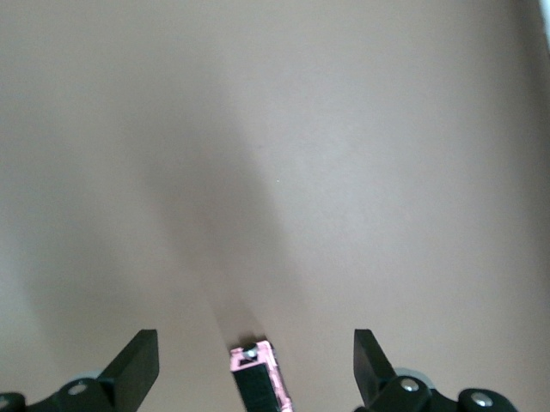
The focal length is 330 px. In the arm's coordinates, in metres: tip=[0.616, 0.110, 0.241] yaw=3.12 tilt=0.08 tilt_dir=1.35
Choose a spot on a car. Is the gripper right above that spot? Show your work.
Car: at (256, 378)
Going straight down, the gripper lands at: (272, 227)
Gap right in the image ≈ -0.020 m
Gap up in the image ≈ -0.163 m
Image right, in the arm's axes = (cos(yaw), sin(yaw)) = (cos(3.12), sin(3.12)) = (-1.000, 0.022)
Image up, in the arm's axes = (-sin(yaw), cos(yaw)) = (-0.022, -1.000)
Move = gap right × image right + gap up × image up = -0.020 × (-1.000, 0.022) + (-0.163) × (-0.022, -1.000) = (0.024, 0.163) m
Target = tip + move = (0.616, 0.110) + (0.024, 0.163) = (0.640, 0.273) m
Distance to move = √(0.024² + 0.163²) = 0.165 m
Lined up (within 0.02 m)? 0.165 ≥ 0.02, so no
